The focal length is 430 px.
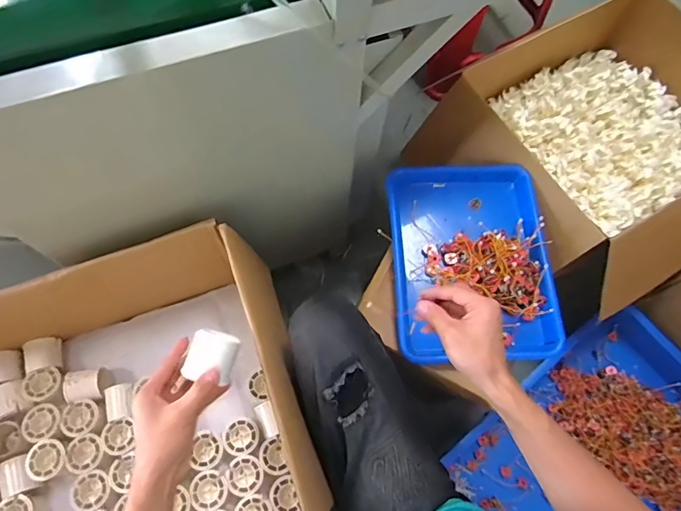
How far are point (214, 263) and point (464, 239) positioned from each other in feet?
1.320

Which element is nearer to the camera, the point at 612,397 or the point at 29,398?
the point at 29,398

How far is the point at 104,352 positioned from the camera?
0.774m

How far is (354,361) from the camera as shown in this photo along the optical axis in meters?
0.573

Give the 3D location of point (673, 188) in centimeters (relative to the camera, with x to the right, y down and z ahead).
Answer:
(72.9, -14.7, 94.9)

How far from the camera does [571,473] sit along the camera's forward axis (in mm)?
428

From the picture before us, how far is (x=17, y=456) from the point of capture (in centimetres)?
66.3

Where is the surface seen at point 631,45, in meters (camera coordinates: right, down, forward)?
(0.681, -0.491, 1.012)

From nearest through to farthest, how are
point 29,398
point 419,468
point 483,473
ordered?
point 419,468 < point 29,398 < point 483,473

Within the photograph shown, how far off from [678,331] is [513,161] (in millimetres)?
529

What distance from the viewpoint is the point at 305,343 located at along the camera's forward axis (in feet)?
1.912

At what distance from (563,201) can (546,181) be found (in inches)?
1.73

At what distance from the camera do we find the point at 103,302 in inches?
25.87

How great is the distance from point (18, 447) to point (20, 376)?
110 mm

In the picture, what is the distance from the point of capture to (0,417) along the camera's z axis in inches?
26.37

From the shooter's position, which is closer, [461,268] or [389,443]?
[389,443]

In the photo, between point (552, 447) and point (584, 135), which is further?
point (584, 135)

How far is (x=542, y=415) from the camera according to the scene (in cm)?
44.5

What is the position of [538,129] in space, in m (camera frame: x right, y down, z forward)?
(0.442, -0.283, 0.969)

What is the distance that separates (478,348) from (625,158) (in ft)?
2.571

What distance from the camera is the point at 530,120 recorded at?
97.8 cm

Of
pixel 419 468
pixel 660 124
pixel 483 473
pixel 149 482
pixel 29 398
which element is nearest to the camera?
pixel 149 482

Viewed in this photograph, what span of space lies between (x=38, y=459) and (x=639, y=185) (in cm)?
123.2
